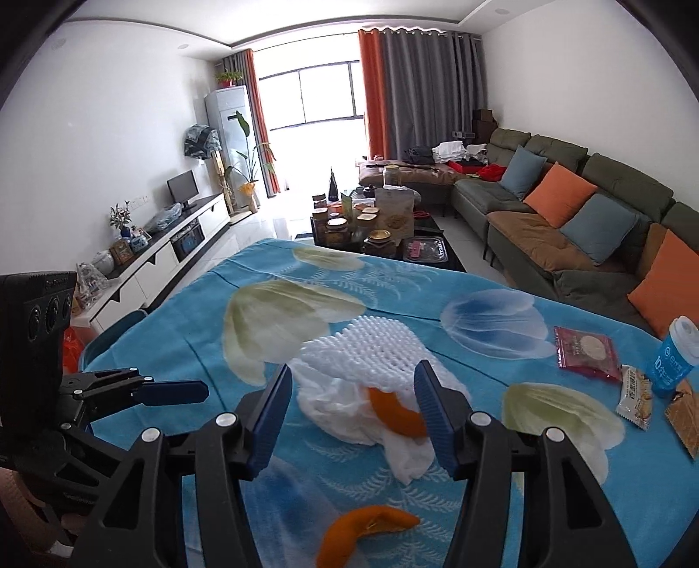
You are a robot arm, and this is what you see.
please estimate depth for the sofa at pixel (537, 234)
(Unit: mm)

About 1081 mm.

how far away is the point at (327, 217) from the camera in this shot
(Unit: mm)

About 1095 mm.

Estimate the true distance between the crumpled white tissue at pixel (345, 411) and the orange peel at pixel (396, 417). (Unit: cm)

About 3.4 cm.

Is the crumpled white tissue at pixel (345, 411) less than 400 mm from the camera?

Yes.

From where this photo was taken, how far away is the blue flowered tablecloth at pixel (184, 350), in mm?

About 247 mm.

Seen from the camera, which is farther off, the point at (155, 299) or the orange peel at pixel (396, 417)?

The point at (155, 299).

